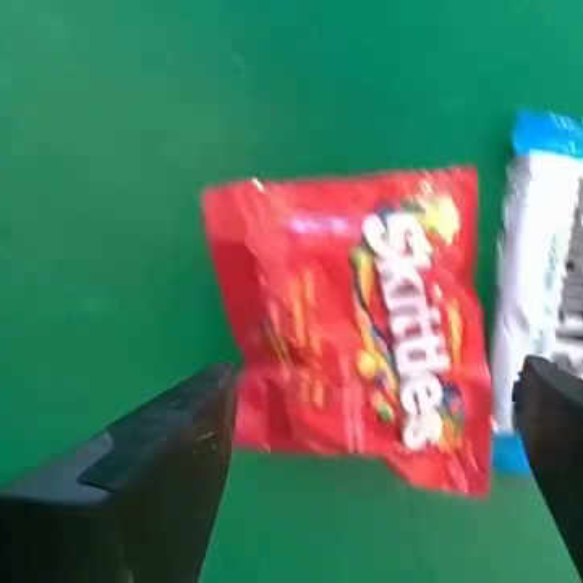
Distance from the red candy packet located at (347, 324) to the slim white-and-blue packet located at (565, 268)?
approx 0.057 meters

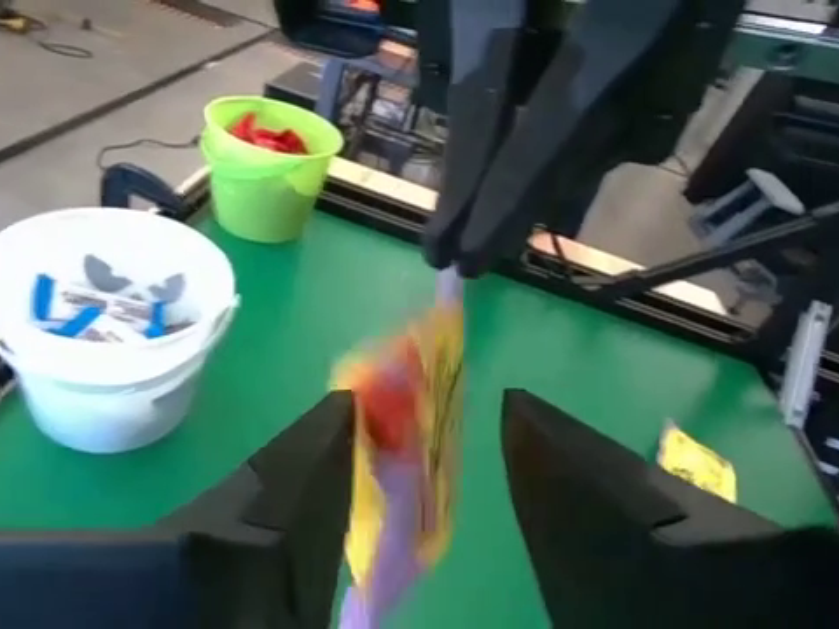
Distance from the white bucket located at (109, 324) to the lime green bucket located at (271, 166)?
approx 0.246 meters

